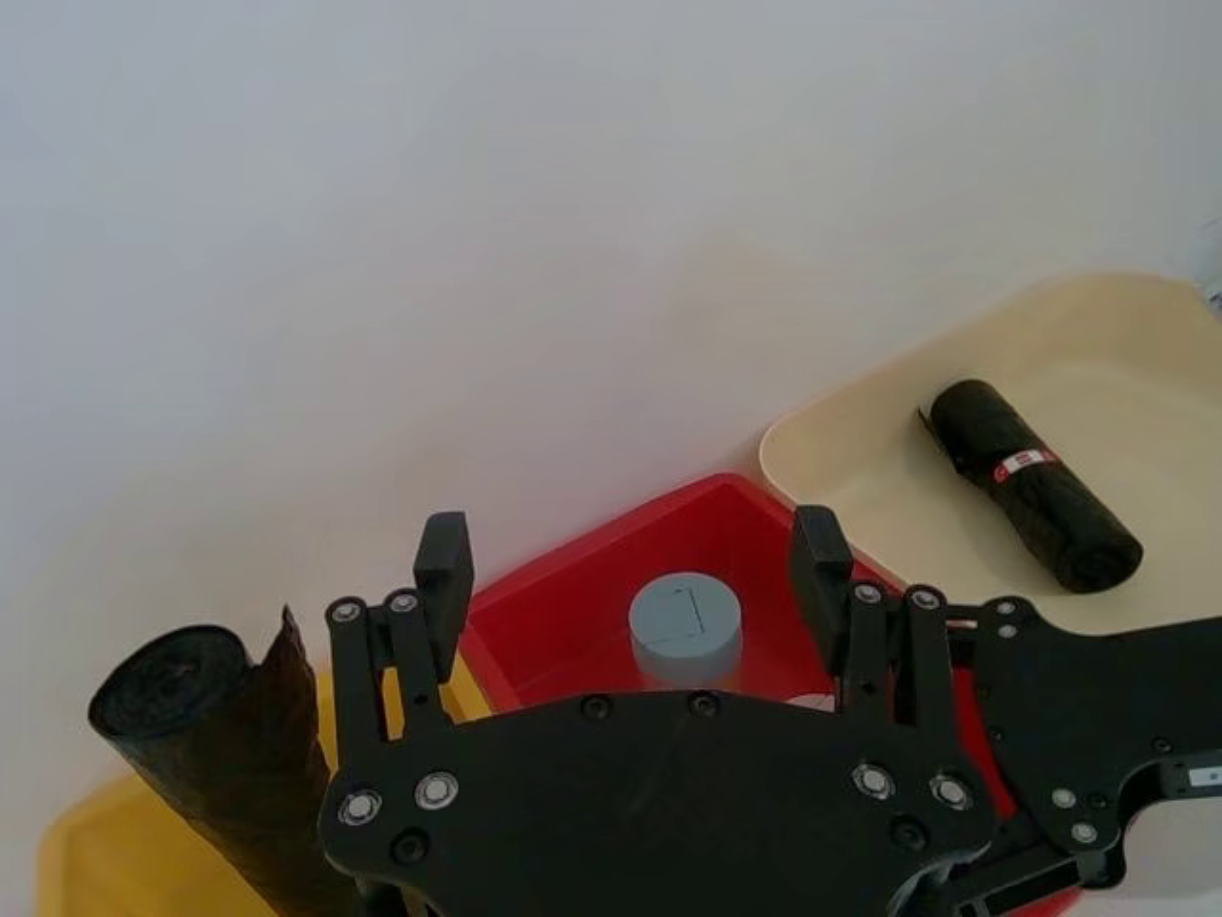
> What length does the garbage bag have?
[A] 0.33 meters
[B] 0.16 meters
B
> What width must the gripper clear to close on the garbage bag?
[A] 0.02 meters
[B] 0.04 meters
B
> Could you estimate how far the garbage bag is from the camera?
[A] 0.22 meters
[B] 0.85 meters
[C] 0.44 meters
C
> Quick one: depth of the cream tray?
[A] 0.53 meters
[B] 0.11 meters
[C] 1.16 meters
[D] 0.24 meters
A
